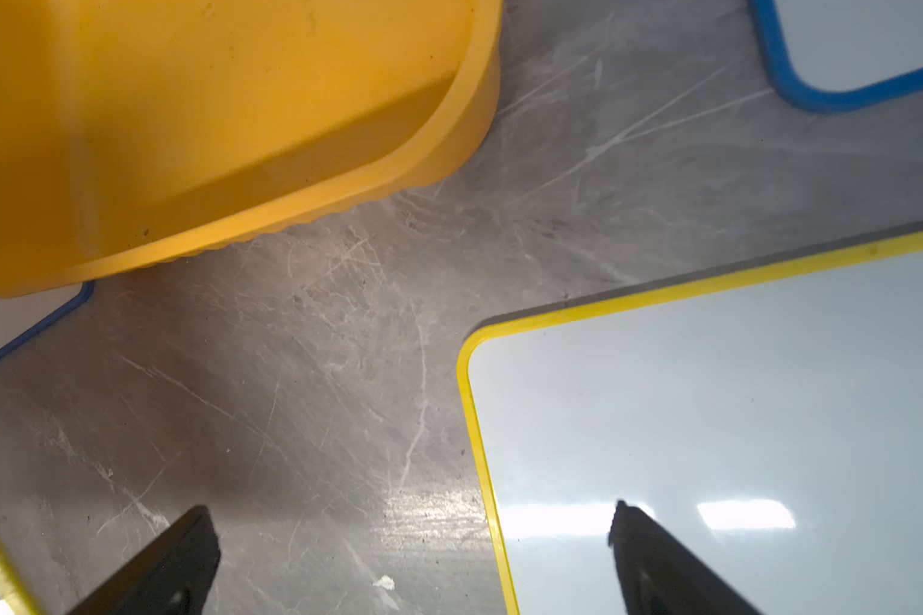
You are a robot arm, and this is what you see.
**What distance separates the yellow storage box seen at (187, 97) from the camera?**
26.5 cm

**Can you tell how far the yellow-rimmed whiteboard seen at (782, 403) is from the camera?**
15.3 cm

**Vertical offset of the yellow storage box seen at (187, 97) w.r.t. gripper axis, tool frame.**
8.0 cm up

**how far sideways is the yellow storage box seen at (187, 97) from the tool tip**
15.2 cm left

**What lateral correction lines the TCP up with the yellow-rimmed whiteboard seen at (782, 403)?**
13.7 cm right

